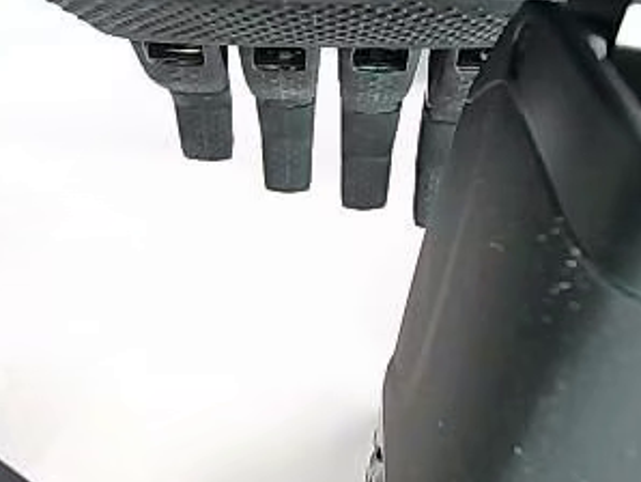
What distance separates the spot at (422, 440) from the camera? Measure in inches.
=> It's about 2.6 in away.
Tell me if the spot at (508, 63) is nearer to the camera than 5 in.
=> Yes
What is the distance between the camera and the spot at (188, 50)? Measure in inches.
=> The spot at (188, 50) sits about 4.6 in away.
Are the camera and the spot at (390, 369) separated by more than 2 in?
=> Yes
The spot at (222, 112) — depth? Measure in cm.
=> The camera is 15.2 cm from the spot at (222, 112).
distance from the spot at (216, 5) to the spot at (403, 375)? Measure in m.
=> Just about 0.051 m.
